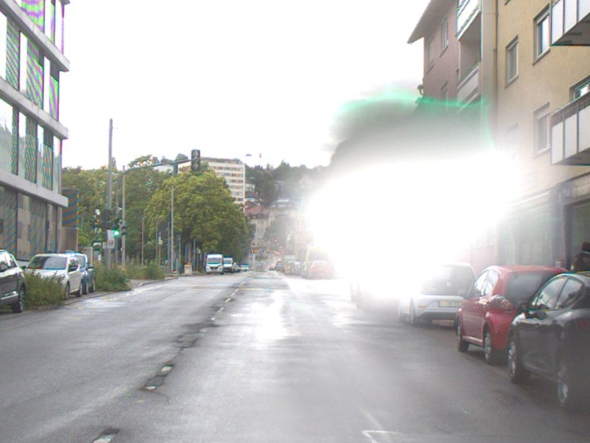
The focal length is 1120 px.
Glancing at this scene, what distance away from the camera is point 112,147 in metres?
75.6

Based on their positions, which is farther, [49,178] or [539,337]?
[49,178]

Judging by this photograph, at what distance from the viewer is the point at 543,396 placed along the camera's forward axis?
521 inches

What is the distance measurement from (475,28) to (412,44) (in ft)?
53.1

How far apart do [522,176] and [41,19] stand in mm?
29870

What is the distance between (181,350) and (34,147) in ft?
125

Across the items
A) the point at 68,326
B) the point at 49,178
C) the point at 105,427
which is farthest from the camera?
the point at 49,178

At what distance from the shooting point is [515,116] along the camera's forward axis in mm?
36125

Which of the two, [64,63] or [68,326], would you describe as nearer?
[68,326]

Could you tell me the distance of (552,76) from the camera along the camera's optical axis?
31.4 m

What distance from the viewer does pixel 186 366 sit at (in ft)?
51.3

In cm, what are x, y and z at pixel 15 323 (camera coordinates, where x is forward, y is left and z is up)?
(2582, 646, -225)

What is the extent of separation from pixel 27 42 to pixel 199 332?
34306 mm

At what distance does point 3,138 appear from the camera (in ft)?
158

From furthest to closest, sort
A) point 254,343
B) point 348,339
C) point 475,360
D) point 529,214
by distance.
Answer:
point 529,214
point 348,339
point 254,343
point 475,360

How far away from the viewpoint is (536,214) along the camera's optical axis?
3255 centimetres

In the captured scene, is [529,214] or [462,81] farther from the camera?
[462,81]

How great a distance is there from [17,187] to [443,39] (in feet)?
67.1

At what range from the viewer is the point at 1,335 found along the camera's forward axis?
2193 centimetres

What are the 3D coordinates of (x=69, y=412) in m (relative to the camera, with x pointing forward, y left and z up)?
(11.04, 2.23, -1.80)

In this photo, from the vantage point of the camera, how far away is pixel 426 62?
187 feet

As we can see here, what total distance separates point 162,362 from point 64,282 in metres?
22.1

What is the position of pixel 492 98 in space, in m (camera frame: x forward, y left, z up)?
(39.08, -6.88, 4.06)
